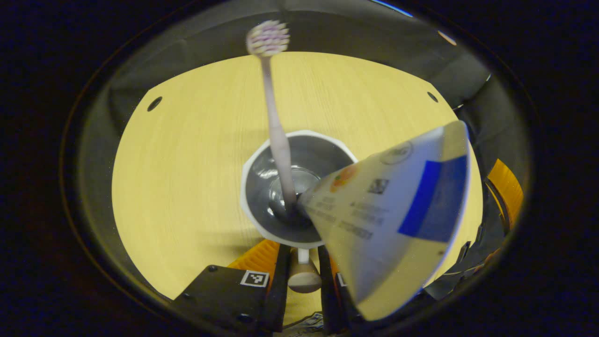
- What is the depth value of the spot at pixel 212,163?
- Looks like 19.9 centimeters.
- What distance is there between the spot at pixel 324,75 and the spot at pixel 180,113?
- 33.4 centimeters or so.
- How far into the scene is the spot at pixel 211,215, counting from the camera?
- Around 17.9 centimeters.
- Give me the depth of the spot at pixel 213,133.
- I'd say 21.3 centimeters.
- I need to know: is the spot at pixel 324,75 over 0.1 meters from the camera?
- Yes.
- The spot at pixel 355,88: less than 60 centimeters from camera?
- Yes.
